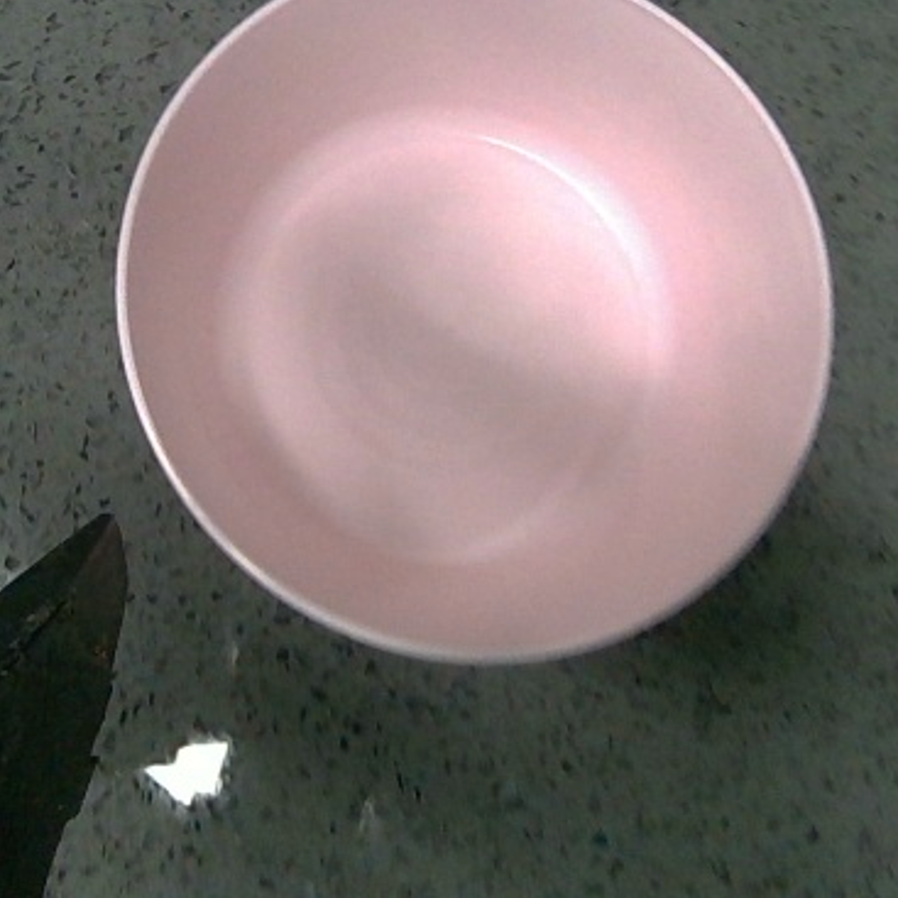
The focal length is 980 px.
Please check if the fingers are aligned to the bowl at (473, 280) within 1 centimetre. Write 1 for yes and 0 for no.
0
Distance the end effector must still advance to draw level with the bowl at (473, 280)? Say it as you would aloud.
eleven centimetres
